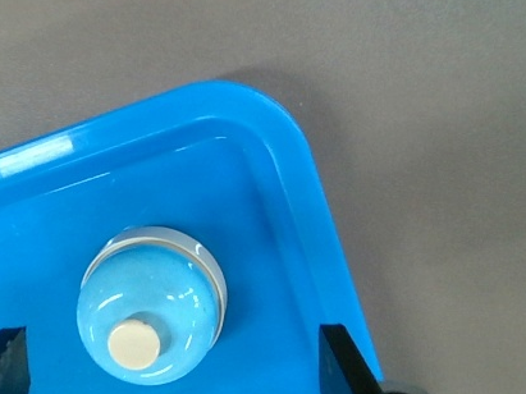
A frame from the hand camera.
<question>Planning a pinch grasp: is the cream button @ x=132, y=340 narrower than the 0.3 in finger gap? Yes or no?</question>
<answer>No.</answer>
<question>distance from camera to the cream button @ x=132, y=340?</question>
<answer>Approximately 185 mm.</answer>
